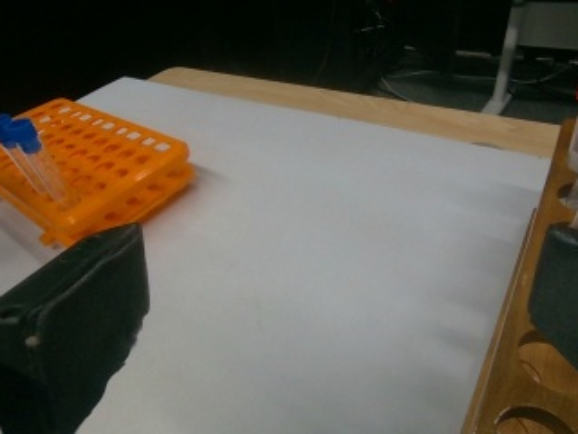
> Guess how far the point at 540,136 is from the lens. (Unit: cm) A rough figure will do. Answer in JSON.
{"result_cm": 39}
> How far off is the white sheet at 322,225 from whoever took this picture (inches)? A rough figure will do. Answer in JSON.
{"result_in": 12}
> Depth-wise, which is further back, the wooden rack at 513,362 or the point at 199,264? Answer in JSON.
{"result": "point at 199,264"}
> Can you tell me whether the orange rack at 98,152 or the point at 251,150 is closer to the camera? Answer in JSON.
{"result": "orange rack at 98,152"}
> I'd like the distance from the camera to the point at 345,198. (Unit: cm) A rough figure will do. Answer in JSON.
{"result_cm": 33}
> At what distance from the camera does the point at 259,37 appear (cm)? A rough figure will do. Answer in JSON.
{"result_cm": 155}
